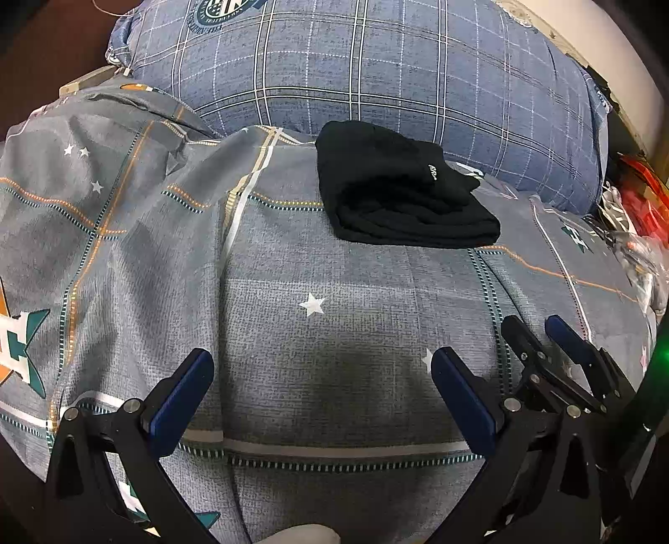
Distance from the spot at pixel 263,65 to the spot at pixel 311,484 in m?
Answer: Approximately 0.505 m
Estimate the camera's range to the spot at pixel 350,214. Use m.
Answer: Approximately 0.193 m
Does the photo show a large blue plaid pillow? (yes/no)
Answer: Yes
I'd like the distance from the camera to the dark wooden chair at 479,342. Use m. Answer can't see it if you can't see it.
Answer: can't see it
